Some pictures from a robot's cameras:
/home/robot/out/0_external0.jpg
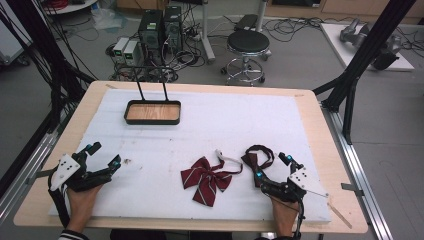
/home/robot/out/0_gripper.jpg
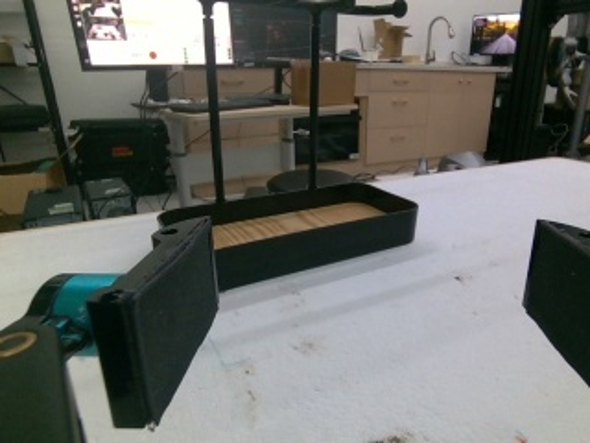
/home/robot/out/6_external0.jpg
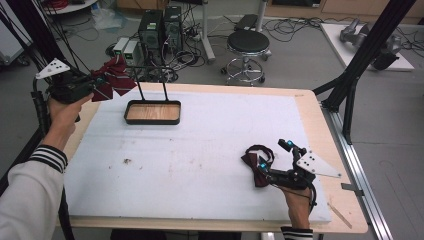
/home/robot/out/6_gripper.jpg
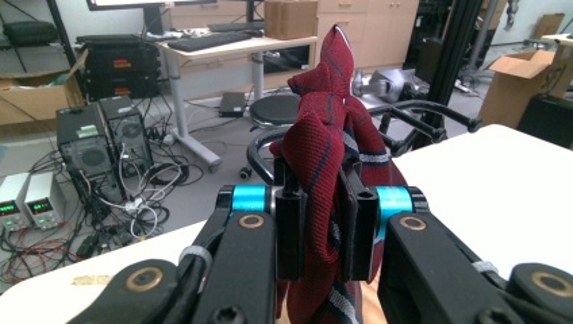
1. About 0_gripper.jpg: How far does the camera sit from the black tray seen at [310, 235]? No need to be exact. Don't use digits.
Twenty-eight centimetres.
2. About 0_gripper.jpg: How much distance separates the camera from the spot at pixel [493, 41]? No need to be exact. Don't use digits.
Three hundred twenty-eight centimetres.
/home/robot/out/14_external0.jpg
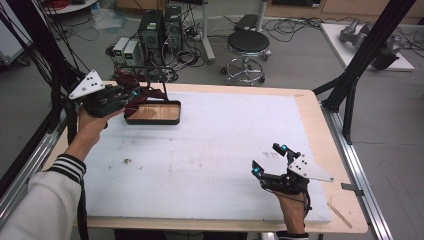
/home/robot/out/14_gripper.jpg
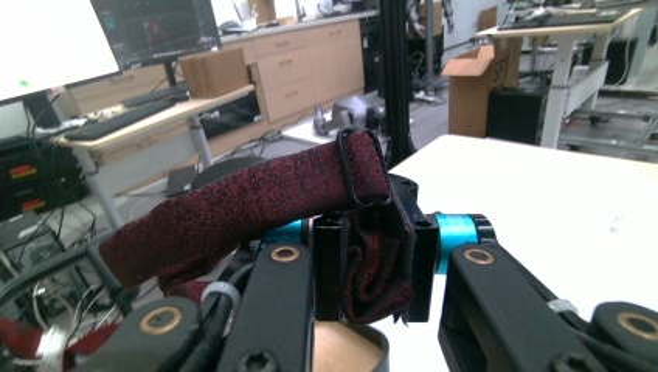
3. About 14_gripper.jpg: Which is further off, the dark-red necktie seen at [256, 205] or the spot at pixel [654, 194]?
The spot at pixel [654, 194].
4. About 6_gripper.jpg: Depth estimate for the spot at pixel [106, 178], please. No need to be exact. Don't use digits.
One hundred twenty-six centimetres.
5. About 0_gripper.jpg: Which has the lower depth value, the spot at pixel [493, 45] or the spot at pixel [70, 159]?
The spot at pixel [70, 159].
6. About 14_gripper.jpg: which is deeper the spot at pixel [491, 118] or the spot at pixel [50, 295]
The spot at pixel [491, 118].
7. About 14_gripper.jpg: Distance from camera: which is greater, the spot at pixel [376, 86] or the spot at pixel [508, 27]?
The spot at pixel [376, 86].
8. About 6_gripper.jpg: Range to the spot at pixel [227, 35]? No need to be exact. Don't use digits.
One hundred forty-seven centimetres.
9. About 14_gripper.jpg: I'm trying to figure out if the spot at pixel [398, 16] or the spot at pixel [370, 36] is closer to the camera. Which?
The spot at pixel [398, 16].
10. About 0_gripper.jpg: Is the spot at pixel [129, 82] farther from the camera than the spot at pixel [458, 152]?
No.
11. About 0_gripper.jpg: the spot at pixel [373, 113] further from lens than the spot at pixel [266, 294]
Yes.
